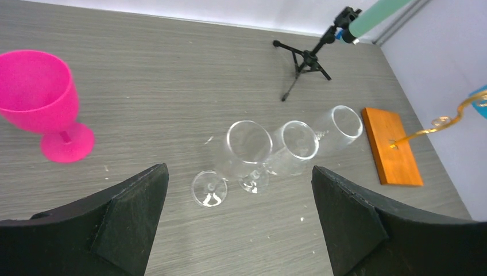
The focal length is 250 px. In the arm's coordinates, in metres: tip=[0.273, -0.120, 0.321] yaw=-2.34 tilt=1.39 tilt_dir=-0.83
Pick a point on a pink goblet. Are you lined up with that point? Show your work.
Pink goblet: at (39, 100)
Spot straight below the gripper: (179, 237)
Error right in the image ≈ -0.216 m
Error up in the image ≈ 0.150 m
Image right, in the arm's axes = (cos(yaw), sin(yaw)) = (cos(-2.34), sin(-2.34)) = (-0.696, -0.718)
Image up, in the arm's axes = (-sin(yaw), cos(yaw)) = (0.718, -0.696)
Move = error right × image right + error up × image up = -0.216 × (-0.696, -0.718) + 0.150 × (0.718, -0.696) = (0.258, 0.051) m
New position = tip + move = (0.273, -0.120) + (0.258, 0.051) = (0.531, -0.069) m
Length of the move = √(0.258² + 0.051²) = 0.263 m
Lined up (within 0.02 m)? 0.263 ≥ 0.02, so no
